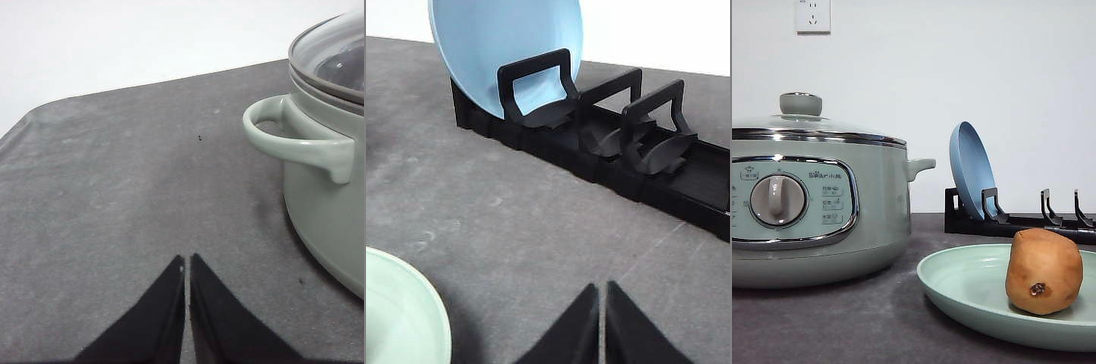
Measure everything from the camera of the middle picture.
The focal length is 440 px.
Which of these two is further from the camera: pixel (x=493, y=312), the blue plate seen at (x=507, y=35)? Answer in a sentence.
Between the blue plate seen at (x=507, y=35) and pixel (x=493, y=312), the one that lies farther from the camera is the blue plate seen at (x=507, y=35).
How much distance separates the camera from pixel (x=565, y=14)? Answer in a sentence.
The camera is separated from pixel (x=565, y=14) by 520 millimeters.
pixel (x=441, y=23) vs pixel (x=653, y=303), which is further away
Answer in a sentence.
Between pixel (x=441, y=23) and pixel (x=653, y=303), the one lying at greater depth is pixel (x=441, y=23).
